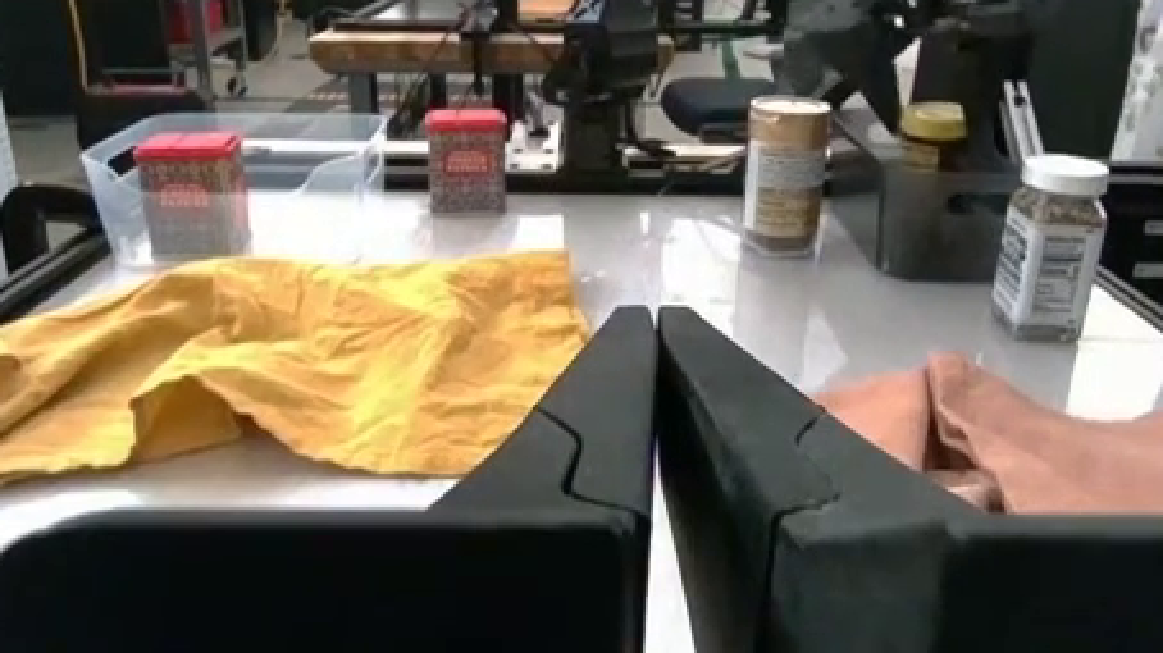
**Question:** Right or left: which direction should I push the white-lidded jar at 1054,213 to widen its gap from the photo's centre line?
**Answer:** right

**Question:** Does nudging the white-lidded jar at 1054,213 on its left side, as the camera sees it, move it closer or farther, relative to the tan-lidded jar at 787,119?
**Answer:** farther

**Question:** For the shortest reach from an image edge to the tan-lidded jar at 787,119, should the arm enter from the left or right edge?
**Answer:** right

